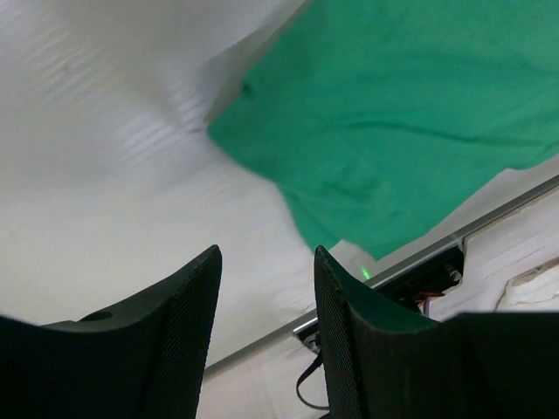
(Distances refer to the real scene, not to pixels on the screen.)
The segment joining the point at (482, 272) and the point at (196, 398) has a length of 44.4 cm.
From the viewpoint of this photo, the point at (38, 295) is 21.1 cm away.
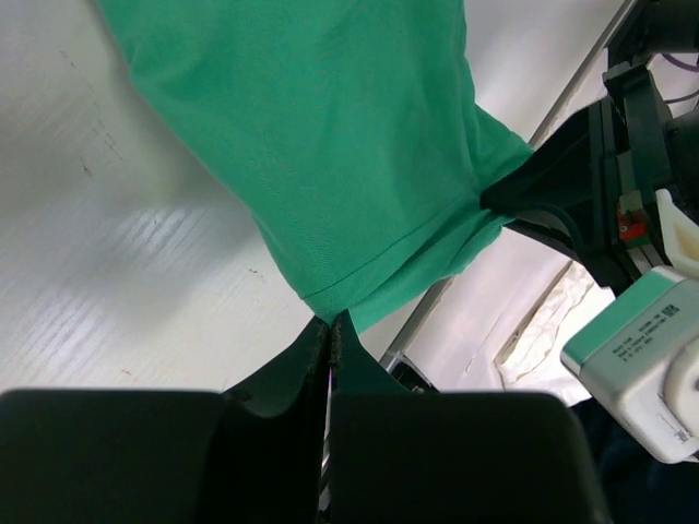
The segment joining the point at (142, 93) and the point at (182, 165) has a length of 3.8 cm.
From the viewpoint of this photo, the point at (520, 28) is 35.8 cm away.
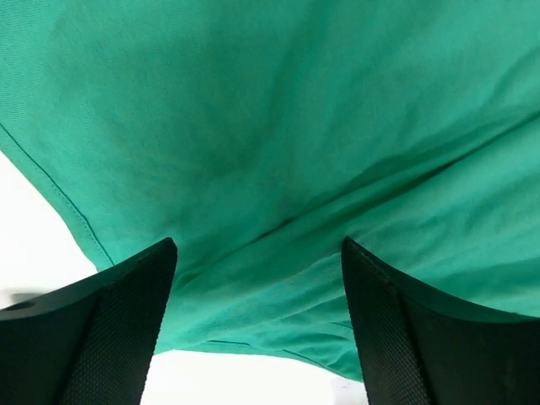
The segment joining the point at (318, 170) and the point at (534, 249) has a length of 11.6 cm.
From the viewpoint of this photo, the point at (429, 95) is 12.1 cm away.
